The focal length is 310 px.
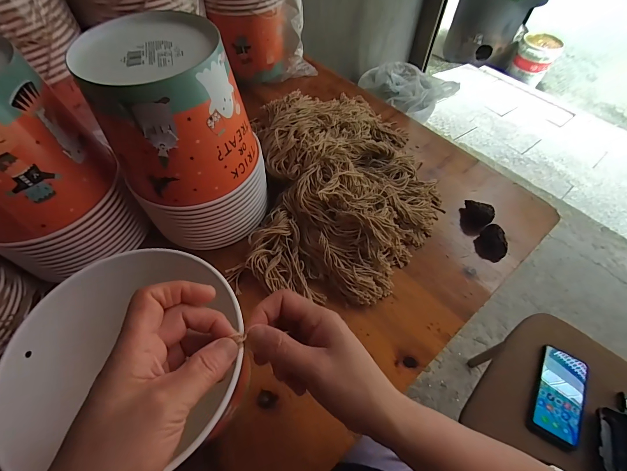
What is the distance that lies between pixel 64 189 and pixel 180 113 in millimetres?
150

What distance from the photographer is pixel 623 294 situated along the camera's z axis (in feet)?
3.56

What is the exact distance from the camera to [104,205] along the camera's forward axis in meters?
0.34

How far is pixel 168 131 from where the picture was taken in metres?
0.27

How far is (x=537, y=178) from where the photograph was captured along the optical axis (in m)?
1.57

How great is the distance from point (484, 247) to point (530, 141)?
1.80 meters

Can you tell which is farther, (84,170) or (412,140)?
(412,140)

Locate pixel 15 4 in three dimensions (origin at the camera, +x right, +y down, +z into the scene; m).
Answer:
(-0.314, -0.243, 0.325)

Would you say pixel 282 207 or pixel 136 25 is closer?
pixel 136 25

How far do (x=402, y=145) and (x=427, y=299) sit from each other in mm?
272

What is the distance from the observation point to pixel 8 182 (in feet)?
0.88

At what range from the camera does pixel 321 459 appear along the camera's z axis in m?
0.29

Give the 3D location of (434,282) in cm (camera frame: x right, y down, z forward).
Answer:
(15.5, 6.0, 39.3)

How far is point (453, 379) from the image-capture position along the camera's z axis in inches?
37.85

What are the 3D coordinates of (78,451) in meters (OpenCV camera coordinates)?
(-0.105, 0.097, 0.138)

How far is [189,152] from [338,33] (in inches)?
38.93

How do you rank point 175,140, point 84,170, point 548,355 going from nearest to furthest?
point 175,140 < point 84,170 < point 548,355

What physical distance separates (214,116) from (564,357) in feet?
2.38

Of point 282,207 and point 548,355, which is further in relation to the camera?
point 548,355

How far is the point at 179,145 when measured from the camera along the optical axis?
0.934ft

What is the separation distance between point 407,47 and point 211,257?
4.479 feet

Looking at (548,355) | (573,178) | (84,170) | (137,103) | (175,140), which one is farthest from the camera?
(573,178)

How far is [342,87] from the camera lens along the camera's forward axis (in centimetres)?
61.9
